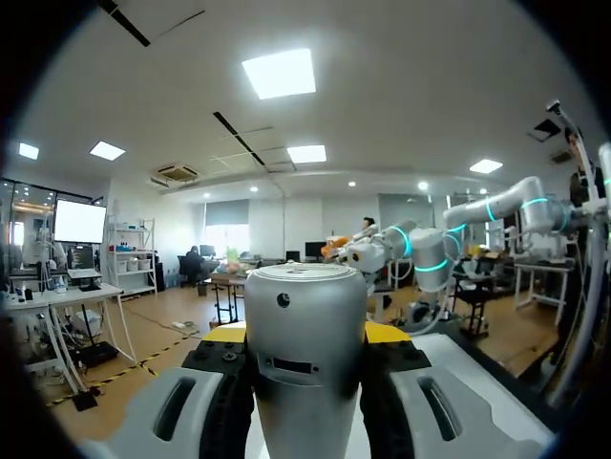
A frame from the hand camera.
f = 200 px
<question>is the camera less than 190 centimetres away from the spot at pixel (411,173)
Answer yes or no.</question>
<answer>No.</answer>
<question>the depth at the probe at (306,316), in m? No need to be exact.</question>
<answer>It's roughly 0.07 metres from the lens.</answer>
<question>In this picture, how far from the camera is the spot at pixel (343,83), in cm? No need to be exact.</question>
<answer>Around 155 centimetres.</answer>
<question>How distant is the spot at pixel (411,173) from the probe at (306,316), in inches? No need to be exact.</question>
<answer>I get 175 inches.</answer>
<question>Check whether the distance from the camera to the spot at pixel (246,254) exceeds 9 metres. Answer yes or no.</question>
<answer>No.</answer>
